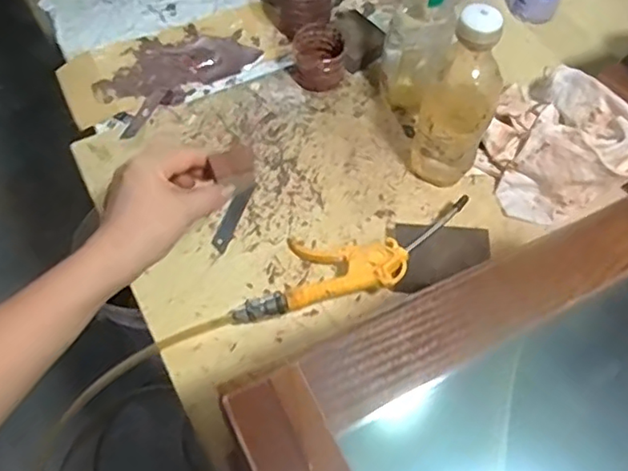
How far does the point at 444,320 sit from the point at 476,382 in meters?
0.239

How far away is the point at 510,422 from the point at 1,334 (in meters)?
0.430

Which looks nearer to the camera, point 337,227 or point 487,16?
point 487,16

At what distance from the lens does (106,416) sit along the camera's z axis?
141.0 cm

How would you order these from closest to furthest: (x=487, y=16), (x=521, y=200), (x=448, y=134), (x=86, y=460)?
(x=487, y=16) < (x=448, y=134) < (x=521, y=200) < (x=86, y=460)

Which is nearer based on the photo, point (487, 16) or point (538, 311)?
point (538, 311)

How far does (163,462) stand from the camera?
1398 millimetres

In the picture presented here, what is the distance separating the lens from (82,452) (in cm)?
138.5

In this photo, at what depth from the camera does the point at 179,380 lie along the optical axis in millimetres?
564

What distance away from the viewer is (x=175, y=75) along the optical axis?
30.04 inches

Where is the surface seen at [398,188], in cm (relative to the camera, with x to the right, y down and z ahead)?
(9.7, -5.4, 67.0)

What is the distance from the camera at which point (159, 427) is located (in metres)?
1.419

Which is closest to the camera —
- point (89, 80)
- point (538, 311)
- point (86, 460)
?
point (538, 311)

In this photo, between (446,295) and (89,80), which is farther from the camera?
(89,80)

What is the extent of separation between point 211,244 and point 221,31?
332 mm

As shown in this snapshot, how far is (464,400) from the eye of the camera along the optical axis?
56.0 centimetres

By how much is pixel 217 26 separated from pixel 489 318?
61.6 centimetres

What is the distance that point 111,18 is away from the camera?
818 millimetres

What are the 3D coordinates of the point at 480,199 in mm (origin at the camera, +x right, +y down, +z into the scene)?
(190, -42, 664)

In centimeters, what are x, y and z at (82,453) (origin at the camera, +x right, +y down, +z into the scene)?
(-52.8, 50.0, 138.4)

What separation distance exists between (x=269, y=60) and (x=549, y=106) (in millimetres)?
358

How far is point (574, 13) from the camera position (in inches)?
32.46

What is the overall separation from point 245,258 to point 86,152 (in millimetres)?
235
